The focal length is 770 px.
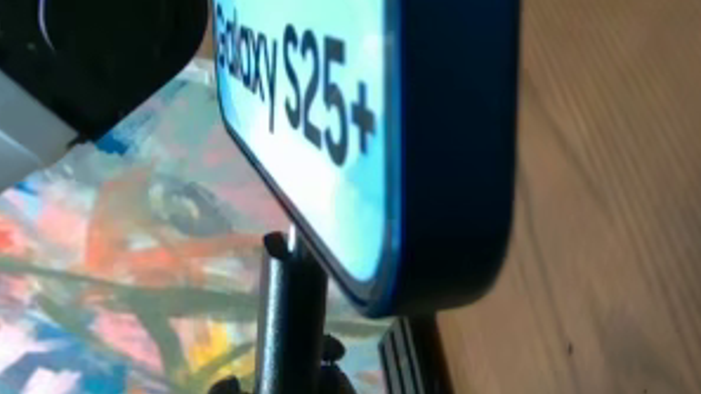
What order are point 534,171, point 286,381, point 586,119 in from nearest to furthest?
point 286,381 → point 586,119 → point 534,171

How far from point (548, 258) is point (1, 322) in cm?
102.5

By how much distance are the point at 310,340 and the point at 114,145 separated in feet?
3.063

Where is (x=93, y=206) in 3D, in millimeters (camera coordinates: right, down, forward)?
(-361, 14, 1045)

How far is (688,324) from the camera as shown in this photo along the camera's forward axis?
1.249 feet

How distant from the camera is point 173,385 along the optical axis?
1413mm

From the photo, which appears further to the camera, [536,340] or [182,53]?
[536,340]

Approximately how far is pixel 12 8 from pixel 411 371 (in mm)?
456

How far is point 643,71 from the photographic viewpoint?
0.435 metres

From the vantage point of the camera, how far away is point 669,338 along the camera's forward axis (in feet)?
1.281

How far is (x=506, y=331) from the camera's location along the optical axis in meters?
0.525

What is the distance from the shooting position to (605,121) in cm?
45.9

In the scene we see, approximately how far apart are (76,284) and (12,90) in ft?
3.393

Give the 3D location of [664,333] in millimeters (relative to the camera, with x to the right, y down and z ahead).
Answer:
(150, 65, 394)

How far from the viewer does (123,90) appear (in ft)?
0.691

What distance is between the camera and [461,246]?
43 mm

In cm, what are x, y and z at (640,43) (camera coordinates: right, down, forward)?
(15.9, -8.6, 44.0)

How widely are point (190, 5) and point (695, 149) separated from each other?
284mm

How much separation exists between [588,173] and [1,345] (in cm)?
112.8

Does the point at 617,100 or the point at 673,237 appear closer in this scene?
the point at 673,237

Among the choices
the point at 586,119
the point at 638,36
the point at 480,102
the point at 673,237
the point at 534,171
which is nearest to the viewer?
the point at 480,102

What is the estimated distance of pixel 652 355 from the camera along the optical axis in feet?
1.308

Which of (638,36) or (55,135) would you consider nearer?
(55,135)
